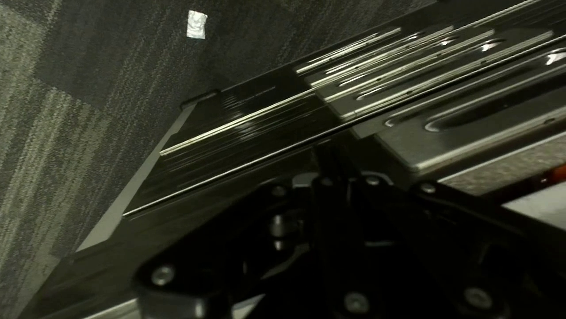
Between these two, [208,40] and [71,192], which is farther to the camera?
[71,192]

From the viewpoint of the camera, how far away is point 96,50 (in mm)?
838

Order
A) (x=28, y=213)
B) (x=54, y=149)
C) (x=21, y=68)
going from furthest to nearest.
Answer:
(x=28, y=213)
(x=54, y=149)
(x=21, y=68)

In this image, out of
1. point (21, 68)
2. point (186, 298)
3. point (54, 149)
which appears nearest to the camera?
point (186, 298)

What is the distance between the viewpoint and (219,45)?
86.2 centimetres

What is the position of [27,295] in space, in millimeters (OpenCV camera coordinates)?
(-921, 497, 1150)

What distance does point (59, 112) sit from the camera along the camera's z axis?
0.895m

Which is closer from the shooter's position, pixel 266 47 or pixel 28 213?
pixel 266 47

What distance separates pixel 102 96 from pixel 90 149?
0.168 metres

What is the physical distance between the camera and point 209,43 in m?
0.857

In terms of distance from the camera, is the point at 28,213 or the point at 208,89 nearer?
the point at 208,89

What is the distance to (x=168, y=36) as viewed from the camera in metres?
0.841

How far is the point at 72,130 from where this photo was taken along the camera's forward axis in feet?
3.014

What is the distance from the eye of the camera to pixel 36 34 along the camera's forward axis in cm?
81.2

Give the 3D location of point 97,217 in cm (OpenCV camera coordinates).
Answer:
(-60.6, 19.9, 104.2)

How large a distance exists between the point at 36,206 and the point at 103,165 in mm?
269

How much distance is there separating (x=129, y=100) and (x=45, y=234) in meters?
0.558

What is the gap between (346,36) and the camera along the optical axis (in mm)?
883

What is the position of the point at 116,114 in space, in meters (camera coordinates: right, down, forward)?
(-0.479, -0.117, 0.911)

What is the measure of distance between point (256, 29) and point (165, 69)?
26.9cm

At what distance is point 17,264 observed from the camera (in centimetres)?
109.3

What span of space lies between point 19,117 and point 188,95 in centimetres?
46.8

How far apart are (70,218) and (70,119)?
0.341 meters
